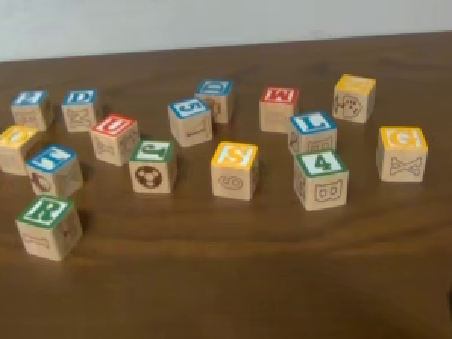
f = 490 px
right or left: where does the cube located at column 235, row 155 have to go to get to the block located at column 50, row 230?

left

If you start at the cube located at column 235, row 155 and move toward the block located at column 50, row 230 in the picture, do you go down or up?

down

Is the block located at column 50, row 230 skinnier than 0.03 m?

nope

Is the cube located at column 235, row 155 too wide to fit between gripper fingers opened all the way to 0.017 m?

yep

